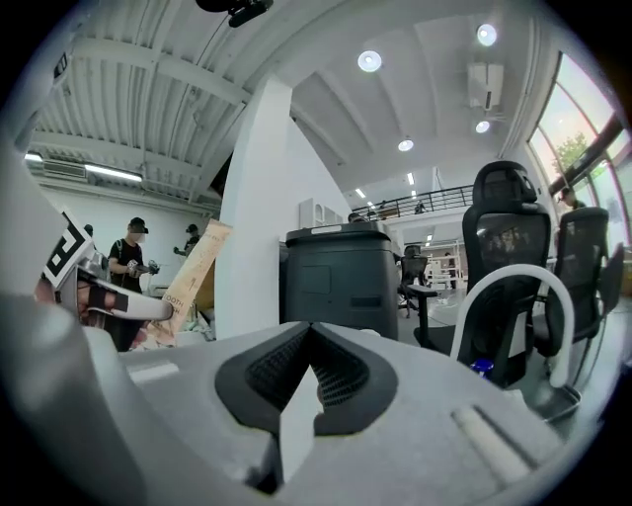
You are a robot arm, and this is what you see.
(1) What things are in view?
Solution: Gripper, office chairs, dark grey bin, white pillar, people, cardboard, ceiling lights, windows, railing.
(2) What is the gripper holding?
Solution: The gripper doesn't appear to be holding anything.
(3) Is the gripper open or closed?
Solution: Partly open, with the tips close together.
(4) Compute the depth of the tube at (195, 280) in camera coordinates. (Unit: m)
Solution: 0.19
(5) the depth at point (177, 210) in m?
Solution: 2.62
